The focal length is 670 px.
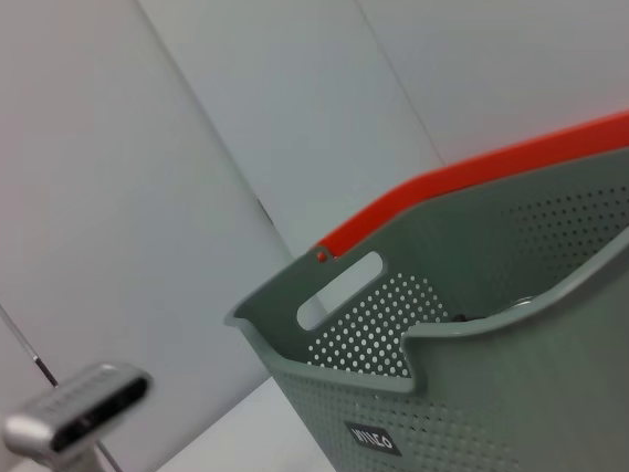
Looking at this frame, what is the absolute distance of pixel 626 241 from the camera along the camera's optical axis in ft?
0.98

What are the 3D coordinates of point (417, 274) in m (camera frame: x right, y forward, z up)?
(0.106, 0.687, -0.040)

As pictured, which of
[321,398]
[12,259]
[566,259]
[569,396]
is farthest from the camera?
[12,259]

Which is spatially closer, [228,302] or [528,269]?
[528,269]

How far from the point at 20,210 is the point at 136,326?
0.22 metres

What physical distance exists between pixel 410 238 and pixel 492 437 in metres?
0.36

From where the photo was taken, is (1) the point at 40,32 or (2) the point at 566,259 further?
(1) the point at 40,32

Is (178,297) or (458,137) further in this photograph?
(178,297)

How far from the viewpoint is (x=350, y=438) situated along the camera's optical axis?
483mm

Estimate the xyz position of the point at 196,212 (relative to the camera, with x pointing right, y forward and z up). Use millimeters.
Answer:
(-172, 976, 34)

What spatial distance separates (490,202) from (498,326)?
341 mm

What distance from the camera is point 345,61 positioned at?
0.72m

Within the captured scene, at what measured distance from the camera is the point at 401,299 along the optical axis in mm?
680

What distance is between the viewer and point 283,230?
100.2 centimetres

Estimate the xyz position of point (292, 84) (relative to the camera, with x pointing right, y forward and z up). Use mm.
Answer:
(-27, 810, 183)

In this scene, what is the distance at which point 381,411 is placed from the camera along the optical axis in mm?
412

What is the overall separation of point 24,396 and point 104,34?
0.50 m

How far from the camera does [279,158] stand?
0.91 m

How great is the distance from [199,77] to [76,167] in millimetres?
209

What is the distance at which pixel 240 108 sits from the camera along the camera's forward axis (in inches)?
36.01

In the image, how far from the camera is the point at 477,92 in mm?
613

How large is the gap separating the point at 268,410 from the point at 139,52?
0.53 m

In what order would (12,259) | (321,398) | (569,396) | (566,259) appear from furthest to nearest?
(12,259), (566,259), (321,398), (569,396)
